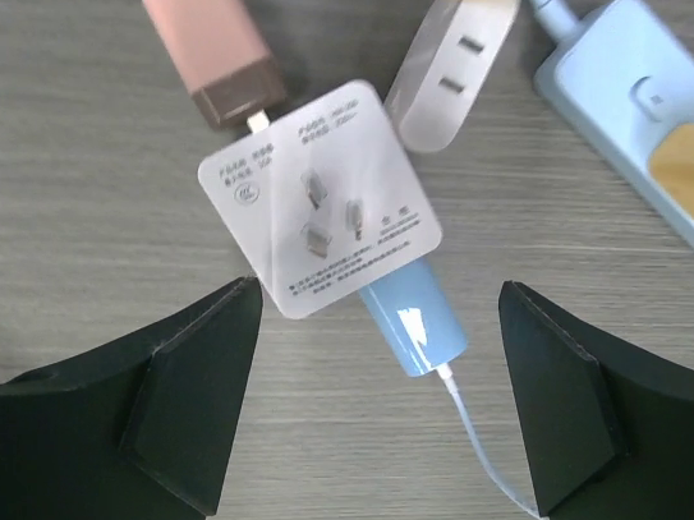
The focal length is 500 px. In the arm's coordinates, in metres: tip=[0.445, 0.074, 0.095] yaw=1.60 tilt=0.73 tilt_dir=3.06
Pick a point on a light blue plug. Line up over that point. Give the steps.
Light blue plug: pixel (408, 305)
Spot straight below the gripper: (374, 280)
Offset right in the picture ≈ 0.012 m
Offset up in the picture ≈ -0.011 m
Picture right, in the arm's axes = (cos(yaw), sin(yaw)) = (cos(1.60), sin(1.60)) = (-0.029, 1.000)
Picture up, in the arm's axes = (-sin(yaw), cos(yaw)) = (-1.000, -0.029)
Move = offset right × picture right + offset up × picture up = 0.012 × (-0.029, 1.000) + (-0.011) × (-1.000, -0.029) = (0.011, 0.012) m
Target = tip + move = (0.445, 0.074) + (0.011, 0.012) = (0.456, 0.086) m
Distance to move = √(0.011² + 0.012²) = 0.016 m
Already lined up (within 0.02 m)? 0.016 < 0.02, so yes
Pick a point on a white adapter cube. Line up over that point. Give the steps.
White adapter cube: pixel (317, 194)
Spot straight below the gripper: (374, 280)
Offset right in the picture ≈ -0.017 m
Offset up in the picture ≈ 0.028 m
Picture right, in the arm's axes = (cos(yaw), sin(yaw)) = (cos(1.60), sin(1.60)) = (-0.029, 1.000)
Picture up, in the arm's axes = (-sin(yaw), cos(yaw)) = (-1.000, -0.029)
Move = offset right × picture right + offset up × picture up = -0.017 × (-0.029, 1.000) + 0.028 × (-1.000, -0.029) = (-0.028, -0.018) m
Target = tip + move = (0.445, 0.074) + (-0.028, -0.018) = (0.417, 0.056) m
Distance to move = √((-0.028)² + (-0.018)²) = 0.033 m
Already lined up (within 0.02 m)? 0.033 ≥ 0.02, so no
